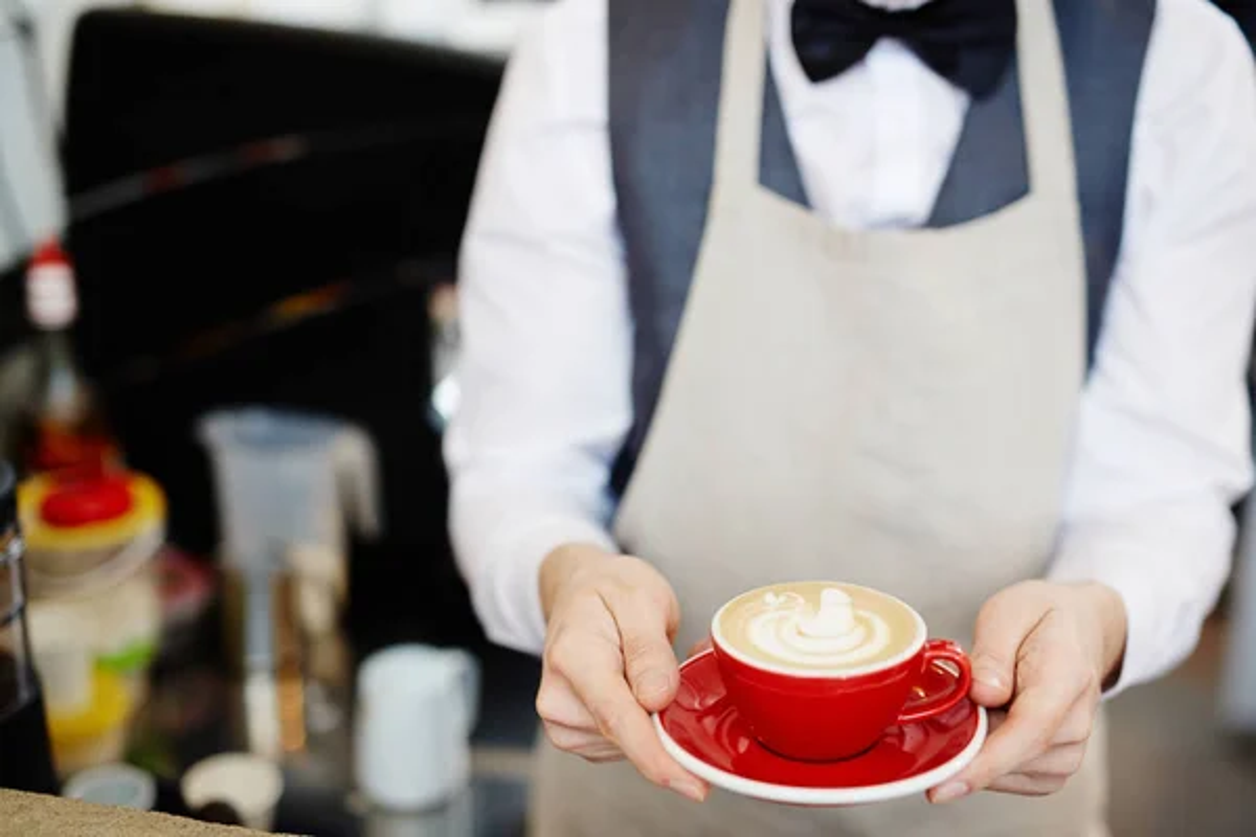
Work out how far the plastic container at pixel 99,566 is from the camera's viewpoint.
It's roughly 1.63 meters from the lens.
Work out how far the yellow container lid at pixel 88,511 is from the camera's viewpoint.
It's roughly 1.63 meters from the lens.
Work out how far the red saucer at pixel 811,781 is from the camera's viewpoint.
It's roughly 1.02 meters from the lens.
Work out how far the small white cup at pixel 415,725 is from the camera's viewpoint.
It's roughly 1.47 meters from the lens.
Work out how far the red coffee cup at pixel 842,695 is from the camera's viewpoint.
It's roughly 1.02 meters from the lens.
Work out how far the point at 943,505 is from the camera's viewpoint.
It's roughly 1.25 meters from the lens.
